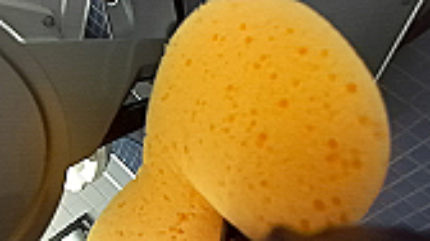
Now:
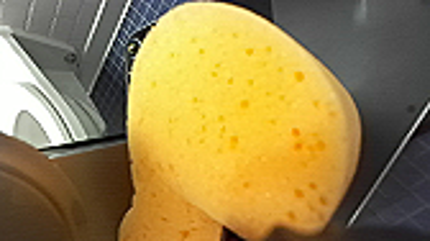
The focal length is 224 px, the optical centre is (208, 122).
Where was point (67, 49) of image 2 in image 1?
[43, 12]
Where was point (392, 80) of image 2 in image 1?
out of view
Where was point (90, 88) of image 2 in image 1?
hidden
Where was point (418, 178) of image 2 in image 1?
[416, 90]
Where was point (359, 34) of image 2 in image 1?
out of view
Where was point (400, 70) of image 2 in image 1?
out of view
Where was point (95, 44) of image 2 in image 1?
[73, 4]
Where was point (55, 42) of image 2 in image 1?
[28, 5]
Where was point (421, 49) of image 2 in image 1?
out of view
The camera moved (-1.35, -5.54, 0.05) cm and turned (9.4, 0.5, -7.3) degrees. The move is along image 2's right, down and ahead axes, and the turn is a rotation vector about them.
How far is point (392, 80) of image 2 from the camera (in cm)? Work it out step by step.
In image 1: out of view, so can't triangulate
Depth ≈ 33.5 cm
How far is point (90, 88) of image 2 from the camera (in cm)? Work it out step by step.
In image 1: hidden, so can't triangulate
Depth ≈ 108.1 cm
